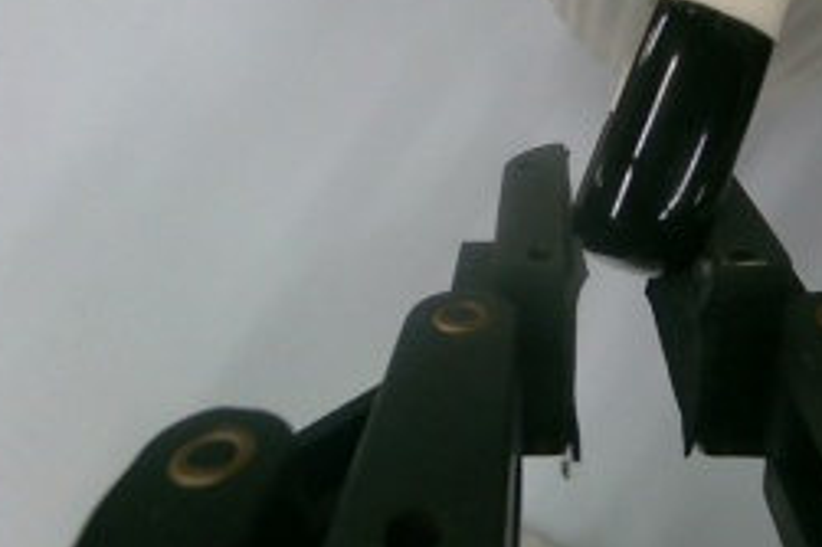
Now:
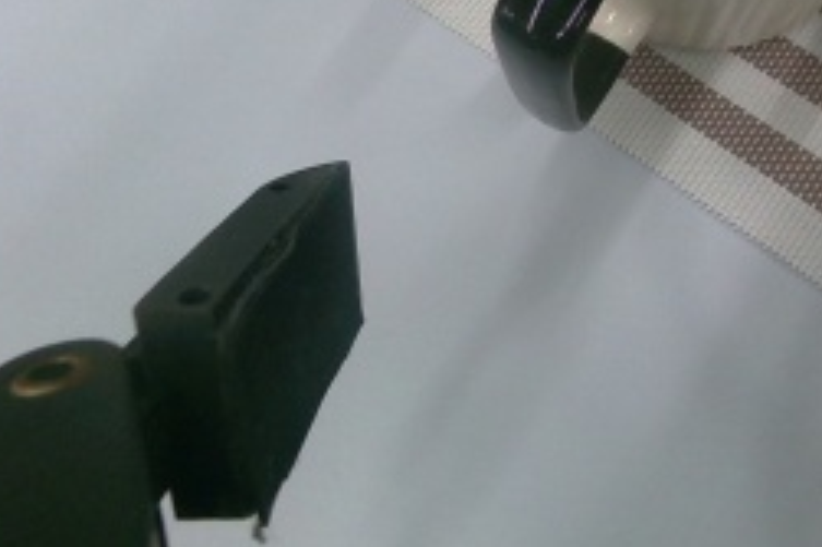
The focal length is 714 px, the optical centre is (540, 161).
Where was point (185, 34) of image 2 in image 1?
out of view
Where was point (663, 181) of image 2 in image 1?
out of view
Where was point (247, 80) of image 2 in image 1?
out of view
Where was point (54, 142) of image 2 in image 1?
out of view
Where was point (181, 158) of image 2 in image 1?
out of view
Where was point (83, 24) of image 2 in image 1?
out of view
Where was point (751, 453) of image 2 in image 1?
out of view
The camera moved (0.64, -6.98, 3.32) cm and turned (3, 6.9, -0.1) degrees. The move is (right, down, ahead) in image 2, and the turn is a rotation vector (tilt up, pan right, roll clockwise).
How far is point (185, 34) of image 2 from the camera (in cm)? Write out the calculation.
Match in image 1: out of view, so can't triangulate
Depth ≈ 19.5 cm
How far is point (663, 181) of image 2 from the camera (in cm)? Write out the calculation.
Match in image 1: out of view, so can't triangulate
Depth ≈ 17.9 cm
